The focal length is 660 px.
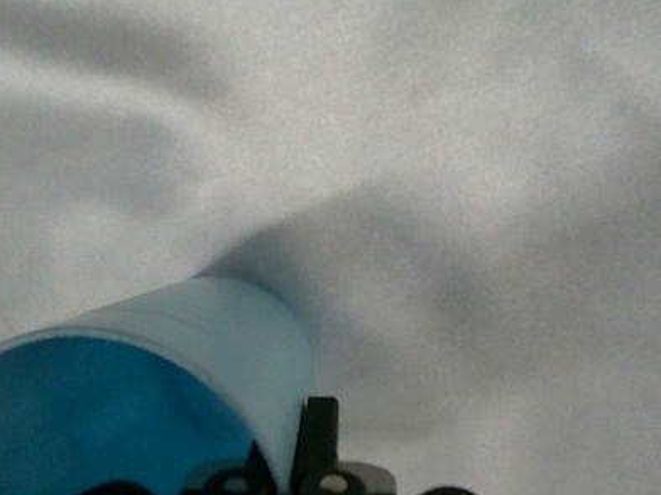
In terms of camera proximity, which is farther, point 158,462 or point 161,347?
point 158,462

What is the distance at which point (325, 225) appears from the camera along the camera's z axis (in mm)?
193

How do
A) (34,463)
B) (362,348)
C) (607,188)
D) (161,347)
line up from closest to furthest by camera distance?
(161,347)
(34,463)
(607,188)
(362,348)

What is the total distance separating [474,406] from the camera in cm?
19.9

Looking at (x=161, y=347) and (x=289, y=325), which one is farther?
(x=289, y=325)

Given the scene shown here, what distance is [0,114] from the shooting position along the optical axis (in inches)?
7.60

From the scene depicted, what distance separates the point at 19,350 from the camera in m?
0.146

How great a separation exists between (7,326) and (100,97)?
86mm

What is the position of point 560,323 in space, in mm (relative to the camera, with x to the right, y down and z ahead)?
(66, 22, 189)

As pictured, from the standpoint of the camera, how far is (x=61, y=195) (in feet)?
0.661

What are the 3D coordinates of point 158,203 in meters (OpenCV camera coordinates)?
(-0.052, -0.013, 0.198)

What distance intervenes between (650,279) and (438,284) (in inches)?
2.32

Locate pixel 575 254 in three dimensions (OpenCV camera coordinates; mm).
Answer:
(69, 2, 184)

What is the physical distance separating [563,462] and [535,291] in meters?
0.053

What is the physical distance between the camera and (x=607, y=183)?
0.178 m

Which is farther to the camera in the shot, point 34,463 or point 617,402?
point 617,402

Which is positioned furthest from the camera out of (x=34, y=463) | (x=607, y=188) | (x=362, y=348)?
(x=362, y=348)

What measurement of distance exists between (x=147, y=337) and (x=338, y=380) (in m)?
0.093

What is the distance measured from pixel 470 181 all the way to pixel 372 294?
1.74 inches

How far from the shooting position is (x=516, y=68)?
6.89 inches

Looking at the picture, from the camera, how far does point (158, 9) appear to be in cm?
18.2

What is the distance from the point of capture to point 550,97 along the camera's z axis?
17.5cm

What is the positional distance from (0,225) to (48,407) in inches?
2.96
